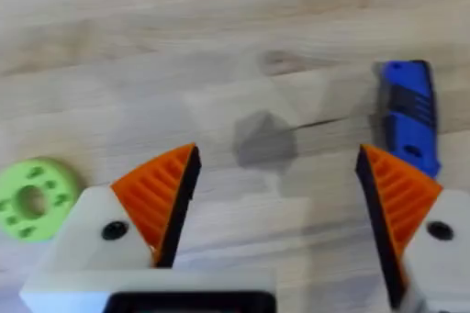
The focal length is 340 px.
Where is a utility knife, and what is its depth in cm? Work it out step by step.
Position in the image: (407, 111)
Endpoints: (384, 121), (436, 117)
Apparent size = sqrt((436 - 384)**2 + (121 - 117)**2) = 52 px
Real size ~ 5.0 cm
Distance = focal length * real size / apparent size = 340 * 5.0 / 52 = 32.7 cm
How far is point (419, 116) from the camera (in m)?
0.33
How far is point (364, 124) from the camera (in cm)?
36.9
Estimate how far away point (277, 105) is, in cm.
37.0
